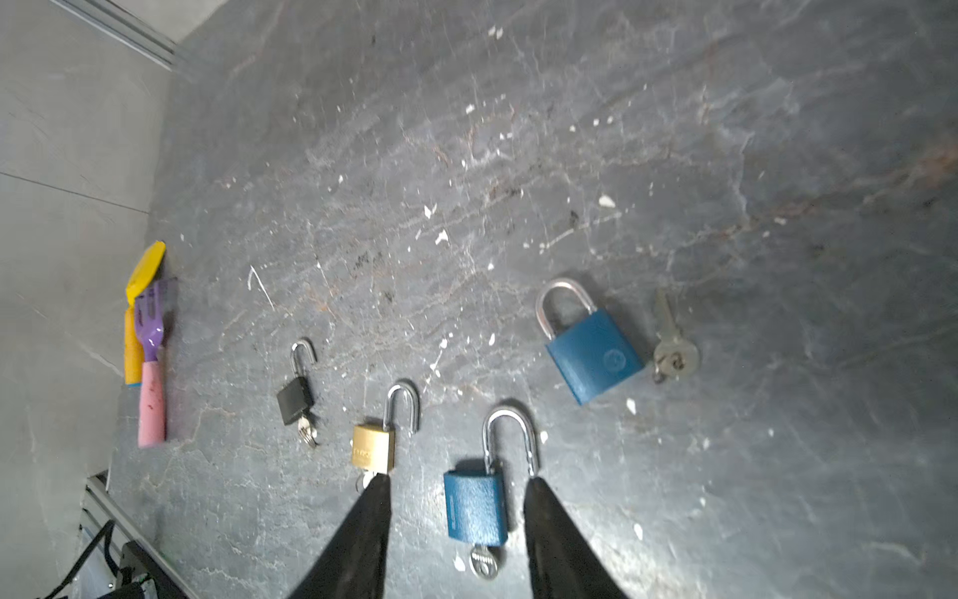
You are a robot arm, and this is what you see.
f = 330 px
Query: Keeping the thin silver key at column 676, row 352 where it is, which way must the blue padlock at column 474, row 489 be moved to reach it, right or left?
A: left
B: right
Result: B
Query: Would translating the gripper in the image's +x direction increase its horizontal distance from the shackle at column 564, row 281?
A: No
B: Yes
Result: A
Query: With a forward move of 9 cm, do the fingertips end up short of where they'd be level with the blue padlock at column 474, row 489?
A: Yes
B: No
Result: B
